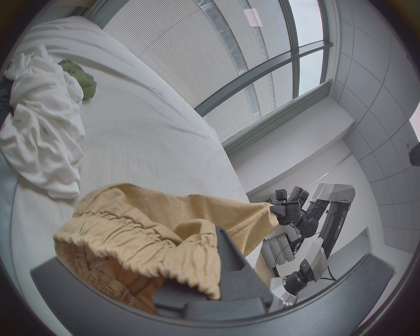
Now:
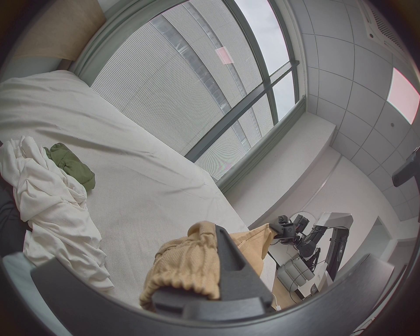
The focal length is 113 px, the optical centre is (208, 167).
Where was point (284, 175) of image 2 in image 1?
[290, 152]
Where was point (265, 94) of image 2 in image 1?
[290, 63]
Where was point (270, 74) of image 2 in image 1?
[300, 45]
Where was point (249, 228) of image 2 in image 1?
[247, 194]
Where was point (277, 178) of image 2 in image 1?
[283, 153]
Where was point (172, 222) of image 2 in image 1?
[171, 153]
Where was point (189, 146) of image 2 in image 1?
[199, 100]
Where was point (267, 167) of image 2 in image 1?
[275, 140]
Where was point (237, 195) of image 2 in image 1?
[240, 161]
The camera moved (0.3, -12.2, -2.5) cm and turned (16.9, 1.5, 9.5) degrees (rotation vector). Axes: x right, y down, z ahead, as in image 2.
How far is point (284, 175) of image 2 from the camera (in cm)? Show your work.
Match in image 1: (290, 152)
Lens distortion: too large to triangulate
Depth by eye ≈ 181.2 cm
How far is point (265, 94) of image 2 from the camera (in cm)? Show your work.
Match in image 1: (290, 63)
Lens distortion: too large to triangulate
Depth by eye ≈ 143.9 cm
